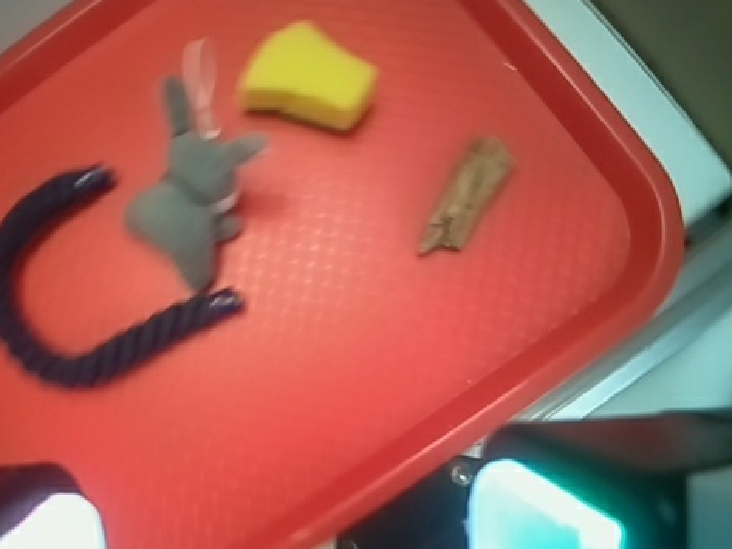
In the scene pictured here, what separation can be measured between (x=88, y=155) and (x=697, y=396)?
1.091ft

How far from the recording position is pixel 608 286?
258 mm

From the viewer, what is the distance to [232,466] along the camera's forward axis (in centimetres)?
23.6

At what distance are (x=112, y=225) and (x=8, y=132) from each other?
8.8 centimetres

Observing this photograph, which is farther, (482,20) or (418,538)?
(482,20)

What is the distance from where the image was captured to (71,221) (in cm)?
25.4

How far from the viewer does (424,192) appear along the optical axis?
0.264 m

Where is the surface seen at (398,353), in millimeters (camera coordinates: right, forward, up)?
(16, 249, -38)

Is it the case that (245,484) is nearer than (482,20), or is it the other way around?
(245,484)

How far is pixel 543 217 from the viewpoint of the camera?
264 mm

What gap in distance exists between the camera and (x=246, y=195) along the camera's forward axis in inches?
10.22

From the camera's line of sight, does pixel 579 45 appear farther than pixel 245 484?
Yes

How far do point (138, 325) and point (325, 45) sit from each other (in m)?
0.160

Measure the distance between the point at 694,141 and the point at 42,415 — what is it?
36.9cm

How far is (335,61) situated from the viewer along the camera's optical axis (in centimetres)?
24.3

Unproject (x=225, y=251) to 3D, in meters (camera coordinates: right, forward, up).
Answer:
(-0.070, 0.254, 0.012)

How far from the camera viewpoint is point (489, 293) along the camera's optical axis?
0.840 feet

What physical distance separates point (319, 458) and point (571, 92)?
0.215 metres

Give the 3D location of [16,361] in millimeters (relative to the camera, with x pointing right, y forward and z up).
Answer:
(-175, 231, -42)

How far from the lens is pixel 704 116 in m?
0.277

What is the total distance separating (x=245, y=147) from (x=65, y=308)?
5.23 inches
